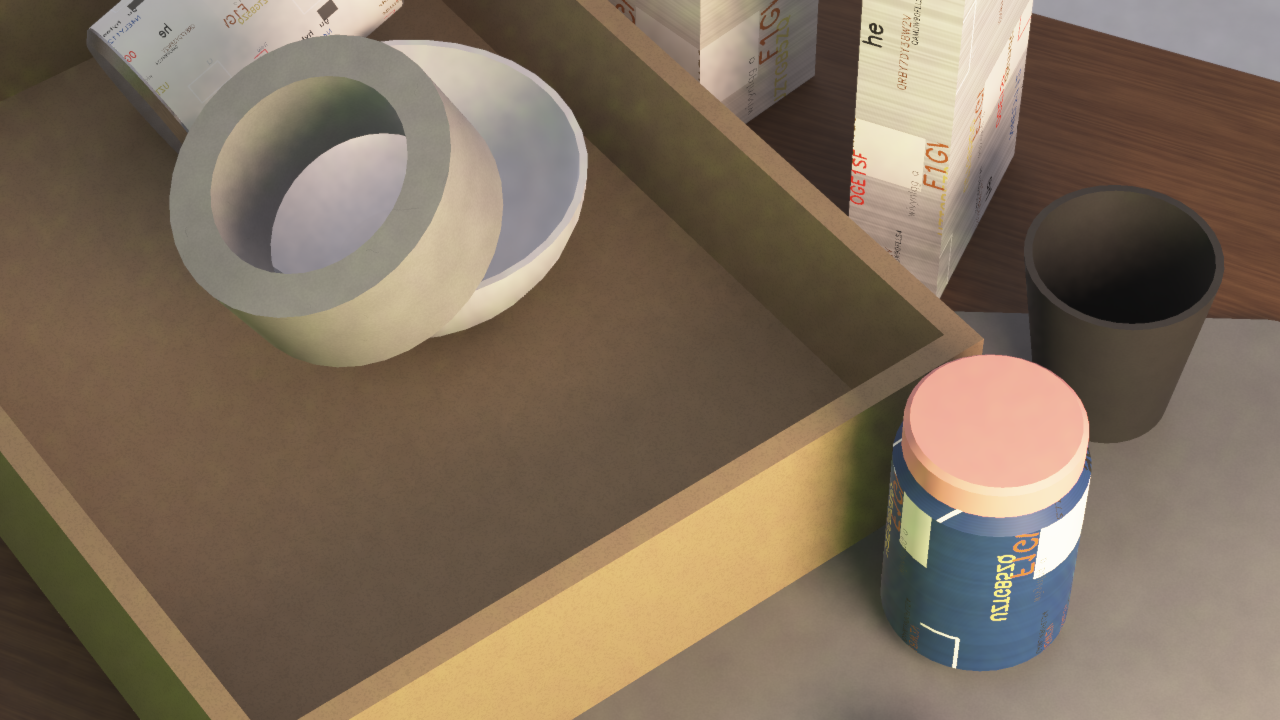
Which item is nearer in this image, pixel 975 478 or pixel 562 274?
pixel 975 478

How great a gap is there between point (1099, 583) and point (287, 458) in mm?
301

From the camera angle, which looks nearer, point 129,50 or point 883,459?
point 883,459

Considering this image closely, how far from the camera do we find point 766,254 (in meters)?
1.116

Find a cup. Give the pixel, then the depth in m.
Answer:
(1119,281), 1.103 m

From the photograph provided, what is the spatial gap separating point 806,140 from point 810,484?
23.1 centimetres

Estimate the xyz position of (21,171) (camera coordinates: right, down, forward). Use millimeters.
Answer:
(-251, -76, 1190)

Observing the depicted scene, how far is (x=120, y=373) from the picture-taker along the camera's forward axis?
3.669 ft

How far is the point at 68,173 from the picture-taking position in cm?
118.9

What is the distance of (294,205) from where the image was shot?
1.157 metres

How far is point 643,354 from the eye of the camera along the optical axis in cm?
112.2

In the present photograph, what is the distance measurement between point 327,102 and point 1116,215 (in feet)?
0.959

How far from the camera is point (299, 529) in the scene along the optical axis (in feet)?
3.504

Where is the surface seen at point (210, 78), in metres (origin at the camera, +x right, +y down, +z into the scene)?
(-0.166, -0.109, 1.136)

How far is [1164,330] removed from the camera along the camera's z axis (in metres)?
1.035

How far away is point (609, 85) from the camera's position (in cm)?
115.9

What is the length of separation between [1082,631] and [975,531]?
97mm

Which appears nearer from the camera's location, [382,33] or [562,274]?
[562,274]
